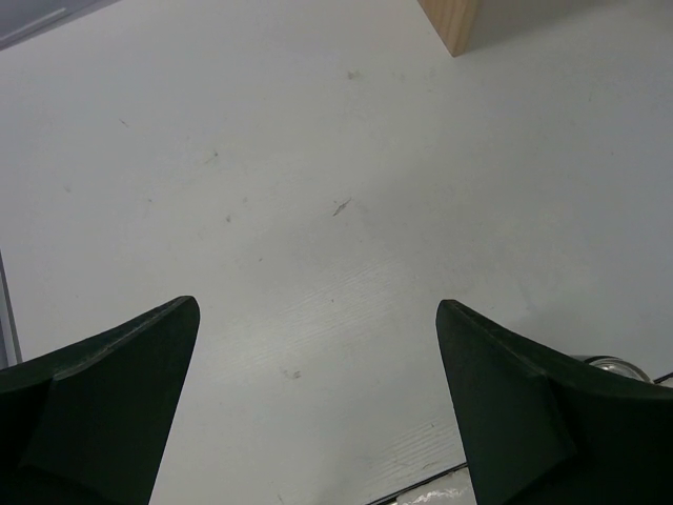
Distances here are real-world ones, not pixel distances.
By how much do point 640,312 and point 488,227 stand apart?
0.166 metres

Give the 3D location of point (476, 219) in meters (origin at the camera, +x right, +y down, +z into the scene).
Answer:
(0.156, -0.043, 0.443)

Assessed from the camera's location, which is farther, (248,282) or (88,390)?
(248,282)

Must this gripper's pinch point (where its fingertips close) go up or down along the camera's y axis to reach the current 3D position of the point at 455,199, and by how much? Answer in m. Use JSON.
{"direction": "up", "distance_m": 0.082}

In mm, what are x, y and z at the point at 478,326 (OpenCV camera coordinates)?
(40, 18, 111)

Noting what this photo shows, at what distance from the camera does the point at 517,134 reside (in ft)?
1.513

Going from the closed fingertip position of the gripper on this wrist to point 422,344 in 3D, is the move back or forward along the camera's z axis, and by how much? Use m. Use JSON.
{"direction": "forward", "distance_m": 0.268}

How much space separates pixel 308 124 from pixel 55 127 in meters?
0.339

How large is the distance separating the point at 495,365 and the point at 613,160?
456mm

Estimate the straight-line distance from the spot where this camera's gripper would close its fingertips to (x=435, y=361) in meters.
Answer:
0.298

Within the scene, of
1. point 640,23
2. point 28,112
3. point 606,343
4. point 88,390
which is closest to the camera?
point 88,390

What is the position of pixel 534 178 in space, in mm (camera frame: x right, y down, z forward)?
(222, -88, 446)

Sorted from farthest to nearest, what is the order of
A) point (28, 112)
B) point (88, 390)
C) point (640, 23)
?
point (28, 112) → point (640, 23) → point (88, 390)

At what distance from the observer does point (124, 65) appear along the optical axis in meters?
0.546

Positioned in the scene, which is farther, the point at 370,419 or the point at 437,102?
the point at 437,102

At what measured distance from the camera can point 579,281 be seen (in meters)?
0.414

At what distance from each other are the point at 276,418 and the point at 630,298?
1.230ft

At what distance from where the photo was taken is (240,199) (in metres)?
0.481

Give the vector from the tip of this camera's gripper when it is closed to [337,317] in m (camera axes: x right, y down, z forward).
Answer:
(0.011, 0.045, 0.286)

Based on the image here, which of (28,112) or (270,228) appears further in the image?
(28,112)

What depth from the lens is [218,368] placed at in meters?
0.436

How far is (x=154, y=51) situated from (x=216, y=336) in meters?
0.393

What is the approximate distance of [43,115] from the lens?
541mm

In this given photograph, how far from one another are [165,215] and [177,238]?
34 millimetres

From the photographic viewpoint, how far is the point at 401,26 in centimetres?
51.3

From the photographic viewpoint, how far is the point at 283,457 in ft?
1.336

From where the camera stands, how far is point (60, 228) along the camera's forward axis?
1.634 feet
